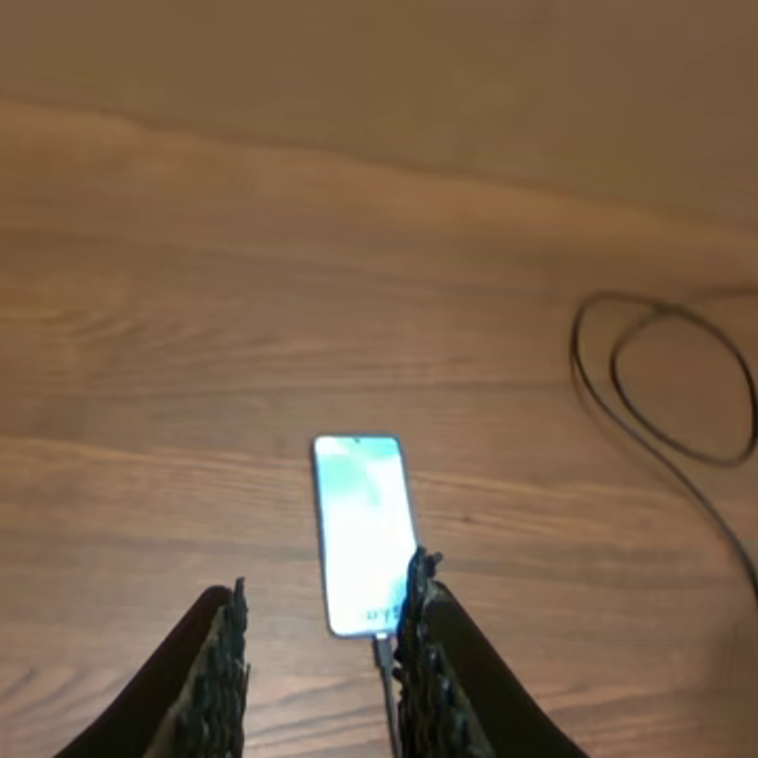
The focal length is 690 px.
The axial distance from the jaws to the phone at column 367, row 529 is 35.6 centimeters.
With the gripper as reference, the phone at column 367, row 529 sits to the right.
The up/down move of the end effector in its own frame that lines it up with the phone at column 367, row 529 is 26.6 centimeters down.
